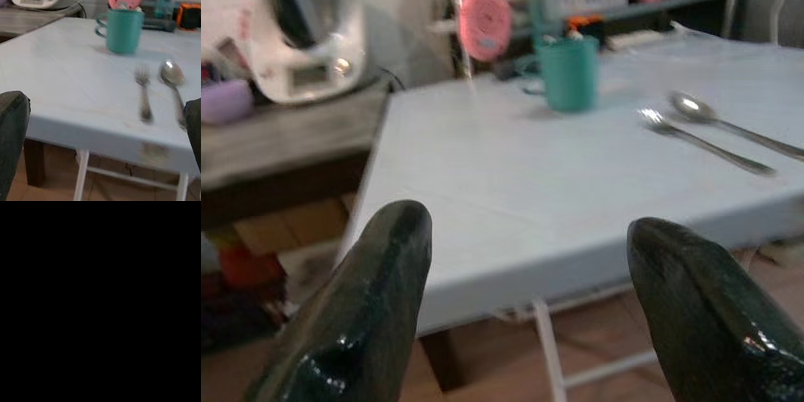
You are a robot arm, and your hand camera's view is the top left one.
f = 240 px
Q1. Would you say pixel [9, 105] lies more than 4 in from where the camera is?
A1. No

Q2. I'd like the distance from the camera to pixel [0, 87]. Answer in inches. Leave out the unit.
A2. 13.5

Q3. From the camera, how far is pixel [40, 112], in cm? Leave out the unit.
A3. 29.3

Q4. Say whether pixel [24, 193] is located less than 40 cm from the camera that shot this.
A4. No

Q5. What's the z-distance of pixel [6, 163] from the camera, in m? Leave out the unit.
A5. 0.075

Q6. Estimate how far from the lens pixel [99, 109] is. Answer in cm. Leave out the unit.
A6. 31.1

